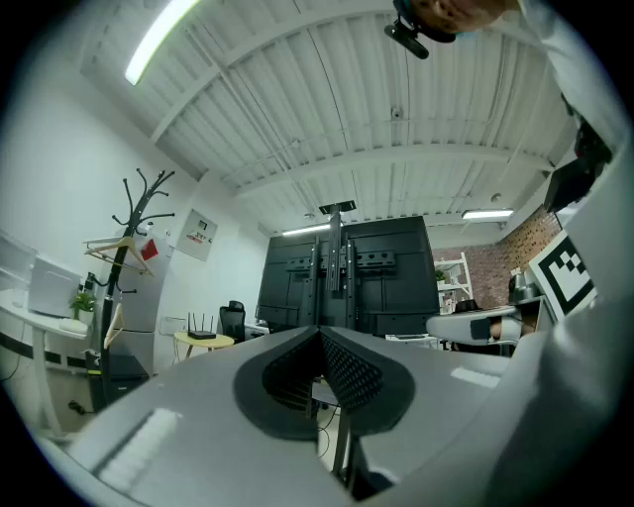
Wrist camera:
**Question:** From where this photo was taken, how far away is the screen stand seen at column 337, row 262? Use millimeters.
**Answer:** About 836 mm.

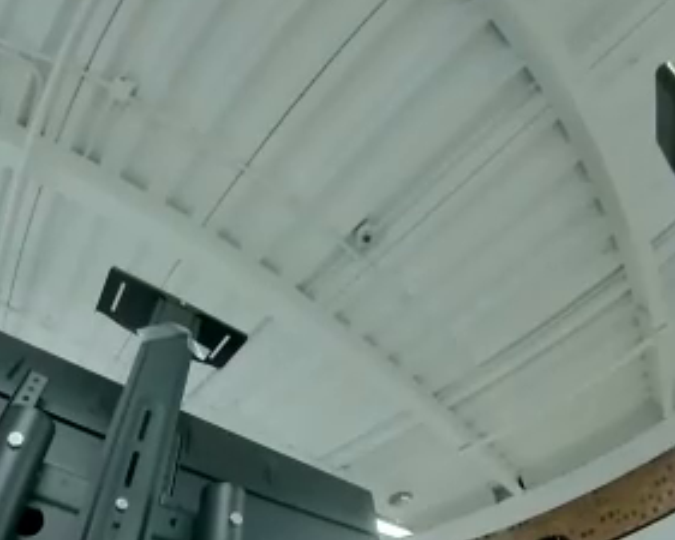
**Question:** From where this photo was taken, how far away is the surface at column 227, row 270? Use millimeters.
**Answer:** About 1630 mm.

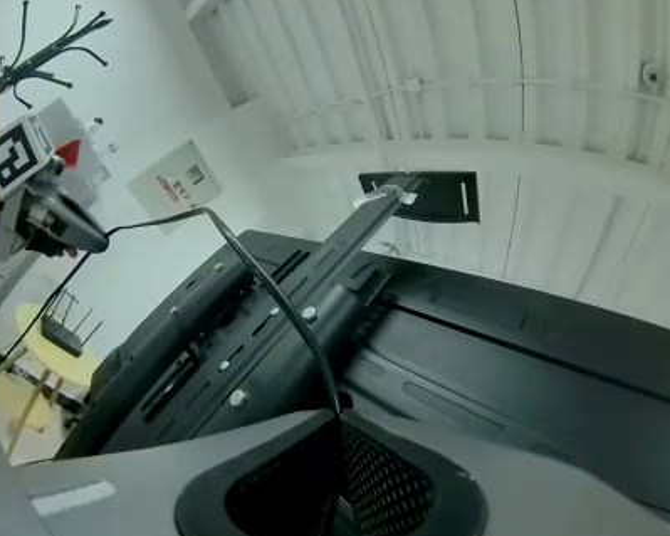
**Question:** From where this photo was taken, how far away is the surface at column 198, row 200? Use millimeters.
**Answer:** About 1861 mm.

